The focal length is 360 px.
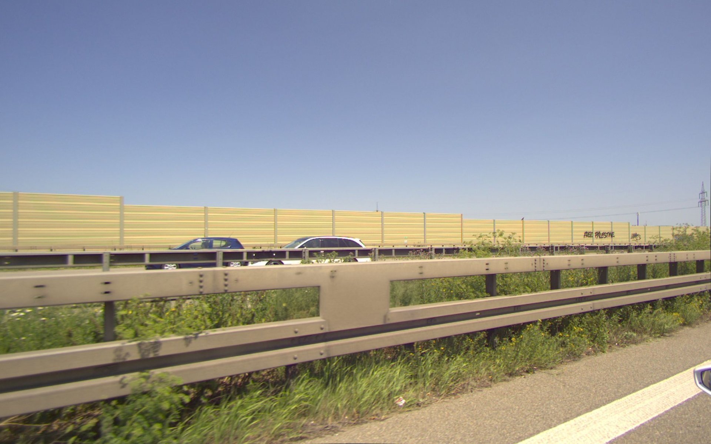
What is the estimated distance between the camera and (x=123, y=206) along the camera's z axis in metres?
23.1

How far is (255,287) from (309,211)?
2698 centimetres

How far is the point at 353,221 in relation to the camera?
104 feet

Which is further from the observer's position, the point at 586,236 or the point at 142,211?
the point at 586,236

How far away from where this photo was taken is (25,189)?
20.7 meters

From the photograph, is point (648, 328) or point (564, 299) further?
point (648, 328)

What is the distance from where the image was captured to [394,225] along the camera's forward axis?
112ft

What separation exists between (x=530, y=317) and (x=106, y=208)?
25.6 m

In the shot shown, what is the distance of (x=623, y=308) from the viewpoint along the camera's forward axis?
573 centimetres

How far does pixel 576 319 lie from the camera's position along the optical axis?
15.8ft

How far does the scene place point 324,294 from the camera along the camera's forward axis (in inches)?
186

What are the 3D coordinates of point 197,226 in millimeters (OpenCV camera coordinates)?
(-11196, 144, 25363)

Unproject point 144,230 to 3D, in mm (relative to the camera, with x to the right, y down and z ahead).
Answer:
(-13918, 380, 23693)

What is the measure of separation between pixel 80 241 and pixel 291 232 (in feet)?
43.9

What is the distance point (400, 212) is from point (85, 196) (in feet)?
78.3

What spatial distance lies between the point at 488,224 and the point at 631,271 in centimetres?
3507

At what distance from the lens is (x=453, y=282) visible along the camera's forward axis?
5.73m

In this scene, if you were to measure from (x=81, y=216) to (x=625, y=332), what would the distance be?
87.3ft

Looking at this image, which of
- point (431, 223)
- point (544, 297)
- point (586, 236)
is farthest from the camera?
point (586, 236)

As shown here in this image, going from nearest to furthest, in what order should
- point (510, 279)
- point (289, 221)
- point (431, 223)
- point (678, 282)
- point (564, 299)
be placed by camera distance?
1. point (564, 299)
2. point (510, 279)
3. point (678, 282)
4. point (289, 221)
5. point (431, 223)

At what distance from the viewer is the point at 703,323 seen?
6.02 meters

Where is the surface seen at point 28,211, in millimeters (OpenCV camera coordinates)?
(-18834, -711, 20817)

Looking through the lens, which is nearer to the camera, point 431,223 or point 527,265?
point 527,265
